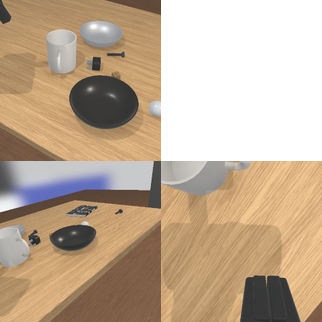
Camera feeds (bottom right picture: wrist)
- distance from camera to point (278, 265)? [centimeters] Answer in JSON.
- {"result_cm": 32.7}
- Looking at this photo, would you say point (315, 249) is nearer to the camera than point (212, 174)? Answer in JSON.
- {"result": false}
- Give me the direct distance from point (196, 222) to point (212, 174). [centimeters] Answer in JSON.
- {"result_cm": 9.6}
- What is the Euclidean distance between point (266, 180) and point (315, 249)? [centimeters] Answer in JSON.
- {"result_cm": 12.4}
- Determine the distance from point (278, 265) to point (243, 196). [centimeters] Answer in JSON.
- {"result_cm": 11.5}
- How far does point (196, 222) lie from the point of view of this shot? [centimeters] Answer in JSON.
- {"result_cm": 33.4}
